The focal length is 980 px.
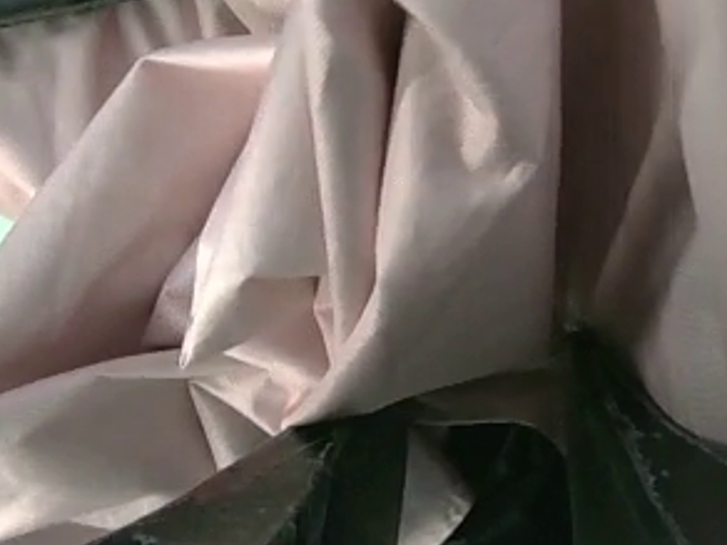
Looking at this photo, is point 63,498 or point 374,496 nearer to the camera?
point 374,496

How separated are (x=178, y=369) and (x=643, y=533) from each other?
0.243ft

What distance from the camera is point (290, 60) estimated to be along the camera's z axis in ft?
0.374

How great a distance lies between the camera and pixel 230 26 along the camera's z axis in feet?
0.441

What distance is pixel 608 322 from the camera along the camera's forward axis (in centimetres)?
13.7

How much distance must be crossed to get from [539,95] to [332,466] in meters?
0.048

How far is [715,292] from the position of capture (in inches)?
4.54

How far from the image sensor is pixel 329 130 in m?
0.112

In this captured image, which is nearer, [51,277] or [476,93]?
[476,93]

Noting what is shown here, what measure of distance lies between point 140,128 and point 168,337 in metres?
0.031

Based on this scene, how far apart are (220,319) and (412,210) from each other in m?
0.029

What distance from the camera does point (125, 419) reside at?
13.9cm

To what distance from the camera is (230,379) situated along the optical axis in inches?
5.33

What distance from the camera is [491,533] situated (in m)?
0.172

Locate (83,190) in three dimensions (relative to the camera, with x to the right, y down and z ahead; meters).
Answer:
(-0.034, -0.010, 0.127)

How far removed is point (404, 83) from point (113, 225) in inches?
1.69

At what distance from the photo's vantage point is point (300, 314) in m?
0.128

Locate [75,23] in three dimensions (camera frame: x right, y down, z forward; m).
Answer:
(-0.037, -0.033, 0.134)

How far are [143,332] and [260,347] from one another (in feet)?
0.073

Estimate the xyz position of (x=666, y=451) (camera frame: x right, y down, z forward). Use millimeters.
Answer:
(31, 19, 98)

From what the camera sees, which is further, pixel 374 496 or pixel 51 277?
pixel 51 277
